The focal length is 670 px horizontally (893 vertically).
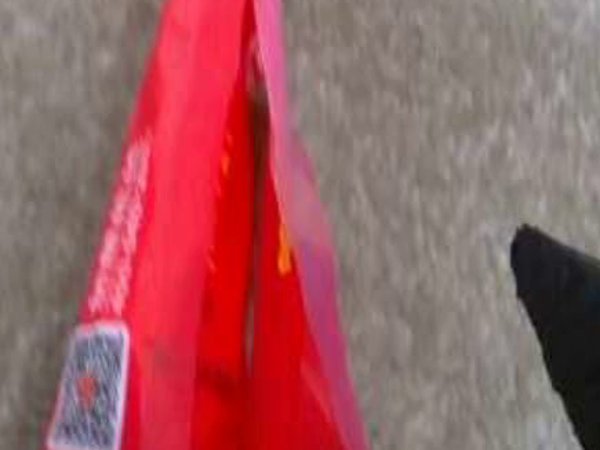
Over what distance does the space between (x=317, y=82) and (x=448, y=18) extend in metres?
0.055

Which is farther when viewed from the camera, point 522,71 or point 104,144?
point 522,71

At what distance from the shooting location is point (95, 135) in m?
0.186

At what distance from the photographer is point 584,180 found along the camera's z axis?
0.751 ft

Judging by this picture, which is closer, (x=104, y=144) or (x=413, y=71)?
(x=104, y=144)

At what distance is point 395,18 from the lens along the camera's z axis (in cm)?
23.3

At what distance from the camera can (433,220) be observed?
207 mm

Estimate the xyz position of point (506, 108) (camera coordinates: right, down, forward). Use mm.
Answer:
(66, -28, 231)

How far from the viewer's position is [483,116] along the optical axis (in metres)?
0.227

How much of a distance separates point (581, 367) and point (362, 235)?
8.9cm

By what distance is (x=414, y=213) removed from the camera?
0.676ft

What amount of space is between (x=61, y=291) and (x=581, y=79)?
7.14 inches

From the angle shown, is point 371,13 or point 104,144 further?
point 371,13

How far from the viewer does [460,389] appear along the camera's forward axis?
0.621 ft

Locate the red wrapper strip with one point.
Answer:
(203, 367)

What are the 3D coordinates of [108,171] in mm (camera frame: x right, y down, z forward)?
(-54, -11, 183)

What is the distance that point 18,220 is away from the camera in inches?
6.71

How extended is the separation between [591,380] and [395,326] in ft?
0.263
